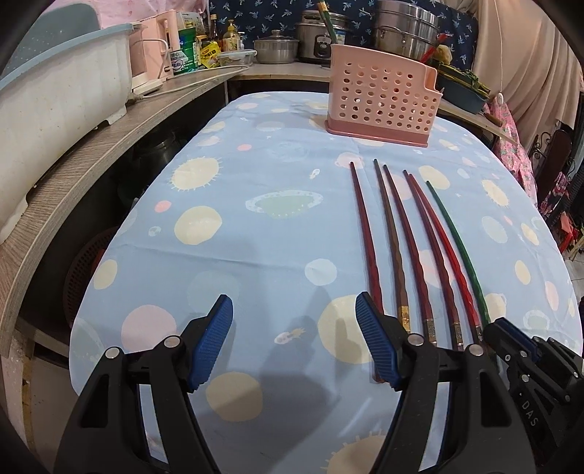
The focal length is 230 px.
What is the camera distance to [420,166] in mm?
275

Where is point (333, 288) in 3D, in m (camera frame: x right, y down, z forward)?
(0.030, 0.038, 0.160)

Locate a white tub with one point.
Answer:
(61, 98)

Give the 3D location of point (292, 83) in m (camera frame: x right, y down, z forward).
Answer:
(-0.002, -0.453, 0.553)

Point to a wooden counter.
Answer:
(91, 153)

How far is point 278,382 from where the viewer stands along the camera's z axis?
0.116 m

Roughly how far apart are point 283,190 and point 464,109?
866 mm

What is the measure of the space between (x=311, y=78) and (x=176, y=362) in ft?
2.262

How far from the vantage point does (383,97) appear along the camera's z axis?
10.50 inches

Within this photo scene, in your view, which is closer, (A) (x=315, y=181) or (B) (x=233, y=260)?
(B) (x=233, y=260)

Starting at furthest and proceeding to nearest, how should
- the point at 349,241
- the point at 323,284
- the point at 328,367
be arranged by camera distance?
1. the point at 349,241
2. the point at 323,284
3. the point at 328,367

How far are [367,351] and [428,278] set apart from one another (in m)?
0.084

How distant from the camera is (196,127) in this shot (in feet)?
1.818

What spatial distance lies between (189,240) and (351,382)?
17.1 centimetres

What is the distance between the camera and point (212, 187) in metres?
0.231

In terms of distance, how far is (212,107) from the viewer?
55.5 cm

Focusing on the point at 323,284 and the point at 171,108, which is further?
the point at 171,108

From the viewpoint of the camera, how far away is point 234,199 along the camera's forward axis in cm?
21.9

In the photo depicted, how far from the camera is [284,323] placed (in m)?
0.142
